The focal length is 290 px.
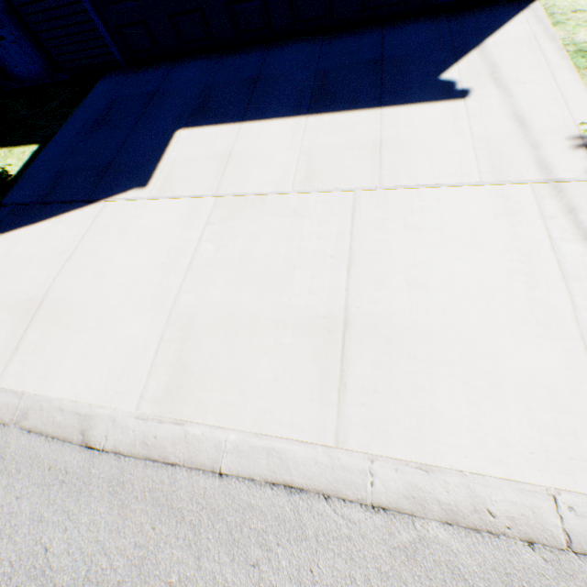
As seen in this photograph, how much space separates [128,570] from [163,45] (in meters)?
9.98

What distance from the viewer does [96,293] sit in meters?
4.03

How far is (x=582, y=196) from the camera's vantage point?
133 inches

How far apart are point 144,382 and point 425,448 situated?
2909 millimetres

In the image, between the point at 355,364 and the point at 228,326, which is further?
the point at 228,326

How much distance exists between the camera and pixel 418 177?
4.01 metres

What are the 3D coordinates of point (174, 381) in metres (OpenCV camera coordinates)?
(-1.30, 0.96, 3.21)

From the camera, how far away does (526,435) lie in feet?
7.88

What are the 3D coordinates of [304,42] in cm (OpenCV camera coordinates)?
(24, -562, 658)

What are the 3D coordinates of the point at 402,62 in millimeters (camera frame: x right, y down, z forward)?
(2012, -4270, 5434)

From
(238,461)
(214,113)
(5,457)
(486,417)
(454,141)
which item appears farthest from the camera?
(214,113)

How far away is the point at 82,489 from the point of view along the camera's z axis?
2887mm

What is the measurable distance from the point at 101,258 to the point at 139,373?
2.11 meters

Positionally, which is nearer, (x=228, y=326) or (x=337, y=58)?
(x=228, y=326)

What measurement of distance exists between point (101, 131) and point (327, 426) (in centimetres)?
753

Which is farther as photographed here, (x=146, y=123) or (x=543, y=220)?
(x=146, y=123)

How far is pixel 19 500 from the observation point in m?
2.95

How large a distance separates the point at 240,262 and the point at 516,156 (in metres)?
3.89

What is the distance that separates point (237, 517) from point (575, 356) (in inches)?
129

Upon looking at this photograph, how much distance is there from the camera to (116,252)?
439 cm

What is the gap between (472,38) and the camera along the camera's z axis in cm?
536

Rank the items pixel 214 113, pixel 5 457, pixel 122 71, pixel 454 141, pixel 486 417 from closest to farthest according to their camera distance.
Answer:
pixel 486 417 < pixel 5 457 < pixel 454 141 < pixel 214 113 < pixel 122 71

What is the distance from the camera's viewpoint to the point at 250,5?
638cm
